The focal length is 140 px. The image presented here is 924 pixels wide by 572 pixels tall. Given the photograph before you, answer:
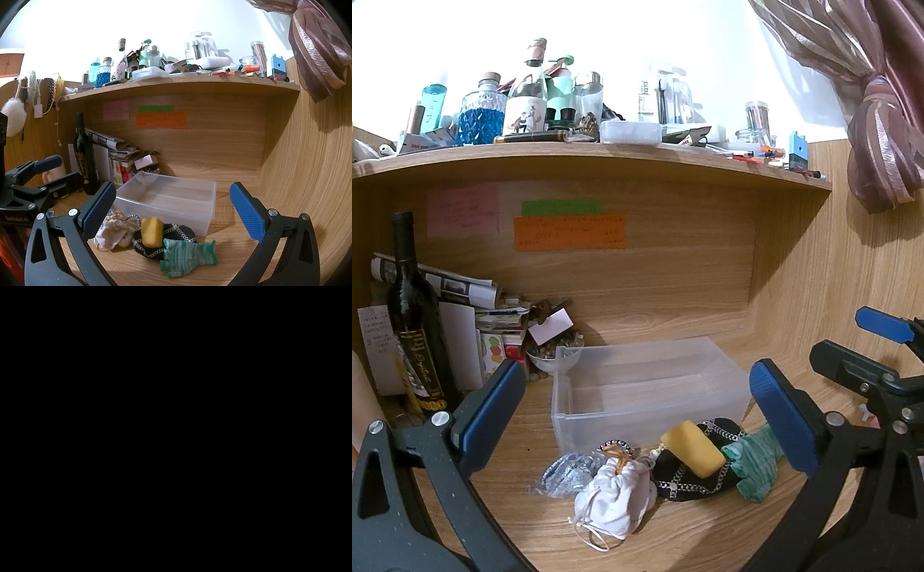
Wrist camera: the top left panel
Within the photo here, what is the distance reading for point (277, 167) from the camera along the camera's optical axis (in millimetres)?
316

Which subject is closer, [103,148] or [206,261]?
[206,261]

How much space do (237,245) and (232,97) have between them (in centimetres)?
43.1

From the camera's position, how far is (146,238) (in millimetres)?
193

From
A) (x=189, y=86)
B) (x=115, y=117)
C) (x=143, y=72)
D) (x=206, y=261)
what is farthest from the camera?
(x=115, y=117)

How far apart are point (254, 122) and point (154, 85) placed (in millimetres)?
358

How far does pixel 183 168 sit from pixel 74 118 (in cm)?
46.8

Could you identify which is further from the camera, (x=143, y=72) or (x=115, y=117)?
(x=115, y=117)

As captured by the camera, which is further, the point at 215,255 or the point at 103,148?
the point at 103,148

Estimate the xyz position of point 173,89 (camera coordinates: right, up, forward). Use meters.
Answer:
(-0.002, 0.154, 0.340)

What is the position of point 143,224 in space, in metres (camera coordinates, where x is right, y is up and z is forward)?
(-0.058, -0.147, 0.225)

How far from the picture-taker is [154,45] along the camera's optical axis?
0.33m

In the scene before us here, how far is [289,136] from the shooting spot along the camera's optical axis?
256mm

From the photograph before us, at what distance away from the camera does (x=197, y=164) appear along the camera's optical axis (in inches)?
19.26

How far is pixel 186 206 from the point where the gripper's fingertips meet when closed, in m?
0.27

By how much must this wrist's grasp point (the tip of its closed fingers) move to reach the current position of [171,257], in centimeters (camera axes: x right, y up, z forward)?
(-0.6, -14.8, 4.5)

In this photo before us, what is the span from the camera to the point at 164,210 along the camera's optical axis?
0.26 metres

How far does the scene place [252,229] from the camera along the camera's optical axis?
0.206 feet

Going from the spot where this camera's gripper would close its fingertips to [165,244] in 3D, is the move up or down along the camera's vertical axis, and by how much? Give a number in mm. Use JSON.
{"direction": "down", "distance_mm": 130}

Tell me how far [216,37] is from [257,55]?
0.600 ft

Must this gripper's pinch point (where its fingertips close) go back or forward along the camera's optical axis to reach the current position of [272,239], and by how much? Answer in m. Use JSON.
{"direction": "back", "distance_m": 0.089}

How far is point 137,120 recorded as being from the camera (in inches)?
19.45

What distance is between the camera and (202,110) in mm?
441

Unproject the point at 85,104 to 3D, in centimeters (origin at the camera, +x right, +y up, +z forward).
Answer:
(-37.6, 18.3, 46.8)

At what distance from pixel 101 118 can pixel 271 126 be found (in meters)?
0.66

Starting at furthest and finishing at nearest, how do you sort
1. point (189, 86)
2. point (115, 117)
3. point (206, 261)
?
point (115, 117) > point (189, 86) > point (206, 261)

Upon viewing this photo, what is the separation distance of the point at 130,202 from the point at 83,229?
243mm
